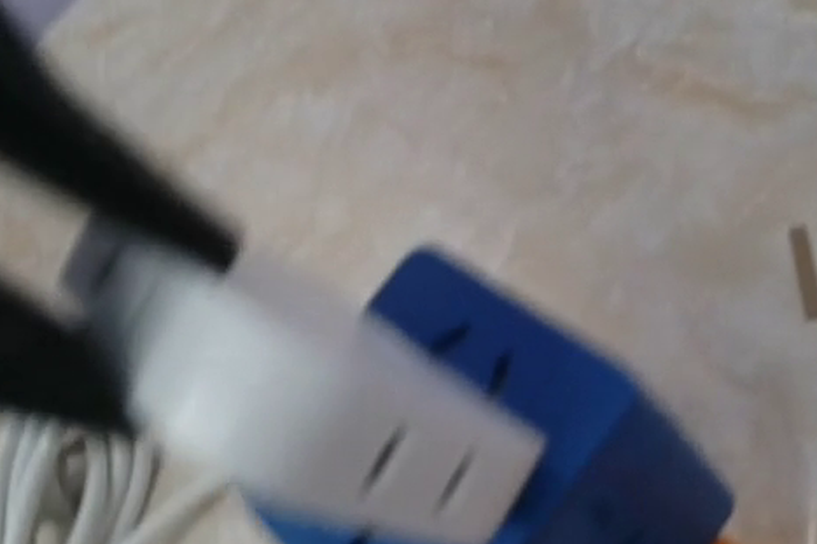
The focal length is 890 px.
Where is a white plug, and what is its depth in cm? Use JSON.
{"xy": [258, 375], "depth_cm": 8.5}
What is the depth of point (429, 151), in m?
0.326
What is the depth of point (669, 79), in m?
0.297
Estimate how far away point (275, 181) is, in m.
0.356
